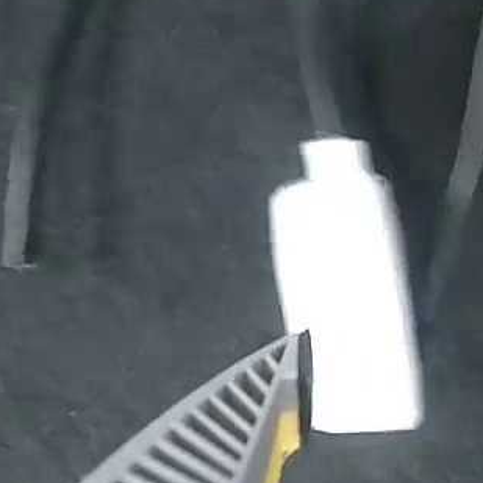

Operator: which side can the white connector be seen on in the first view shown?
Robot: Right.
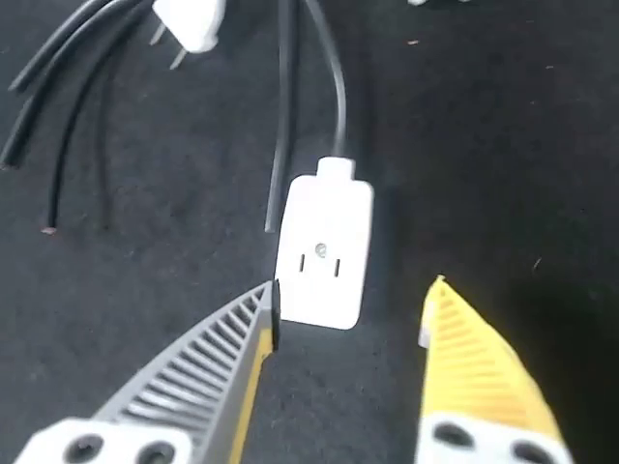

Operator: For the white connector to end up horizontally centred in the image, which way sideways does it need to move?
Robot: Right.
